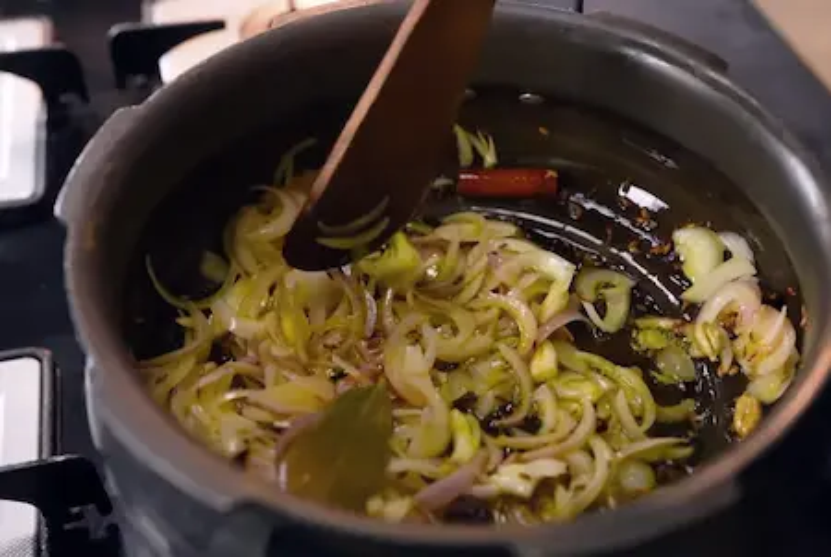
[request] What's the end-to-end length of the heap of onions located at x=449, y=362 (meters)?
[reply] approx. 0.17 m
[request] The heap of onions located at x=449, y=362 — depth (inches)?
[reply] approx. 20 in
